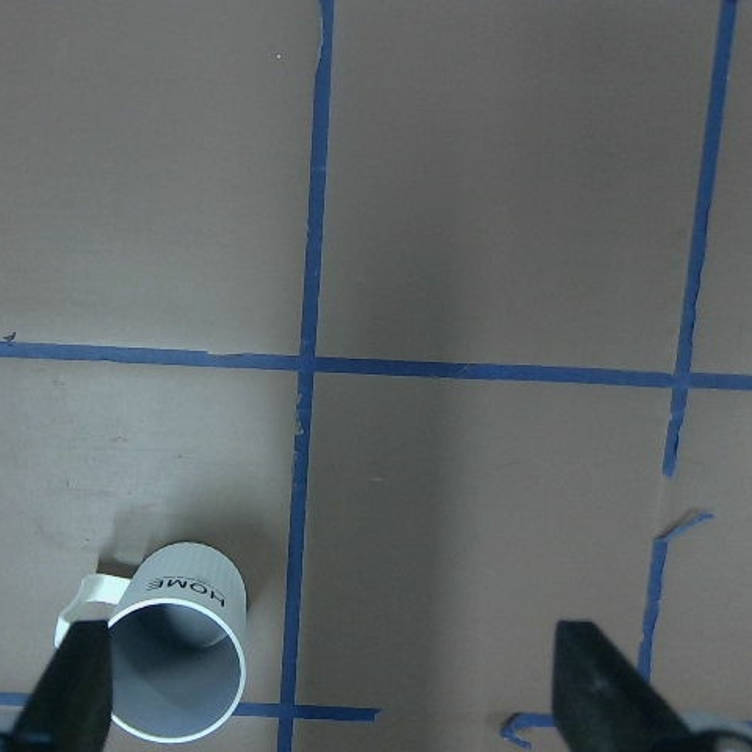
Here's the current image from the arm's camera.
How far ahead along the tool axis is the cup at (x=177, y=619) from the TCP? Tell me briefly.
Roughly 0.310 m.
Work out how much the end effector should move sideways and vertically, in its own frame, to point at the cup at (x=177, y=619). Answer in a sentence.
It's 0.074 m to the left and 0.137 m down.
